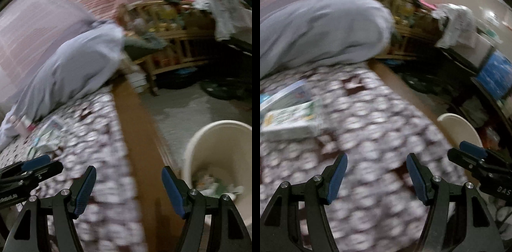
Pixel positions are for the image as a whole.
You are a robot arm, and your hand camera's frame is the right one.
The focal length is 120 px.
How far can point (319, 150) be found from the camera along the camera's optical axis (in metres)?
0.160

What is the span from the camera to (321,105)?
0.205 m

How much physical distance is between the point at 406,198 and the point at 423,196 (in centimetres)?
9.1

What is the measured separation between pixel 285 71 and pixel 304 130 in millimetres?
272

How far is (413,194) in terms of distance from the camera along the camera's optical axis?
0.150 metres

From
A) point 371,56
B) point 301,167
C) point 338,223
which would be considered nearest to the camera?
point 338,223

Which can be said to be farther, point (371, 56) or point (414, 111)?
point (371, 56)

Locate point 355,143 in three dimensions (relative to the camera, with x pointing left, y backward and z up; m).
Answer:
(0.046, -0.173, -0.026)

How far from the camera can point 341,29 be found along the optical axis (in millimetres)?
193

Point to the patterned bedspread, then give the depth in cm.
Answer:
(371, 124), 20.6 cm

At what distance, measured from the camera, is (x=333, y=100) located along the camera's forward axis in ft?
0.706

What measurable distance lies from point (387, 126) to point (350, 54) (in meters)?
0.211

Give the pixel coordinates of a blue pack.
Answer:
(497, 75)

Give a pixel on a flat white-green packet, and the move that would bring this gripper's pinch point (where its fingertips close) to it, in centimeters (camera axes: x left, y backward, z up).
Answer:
(289, 119), offset (13.5, -0.8, 4.6)

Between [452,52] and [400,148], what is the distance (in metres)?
1.128

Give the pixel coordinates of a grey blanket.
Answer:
(305, 35)

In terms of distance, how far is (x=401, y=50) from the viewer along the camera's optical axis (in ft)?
3.176

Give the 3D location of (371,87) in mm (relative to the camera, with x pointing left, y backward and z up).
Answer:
(30, -248, 83)

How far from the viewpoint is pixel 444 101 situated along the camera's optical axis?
3.834 feet

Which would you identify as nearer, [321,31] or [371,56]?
[321,31]

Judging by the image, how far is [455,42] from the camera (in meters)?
0.740
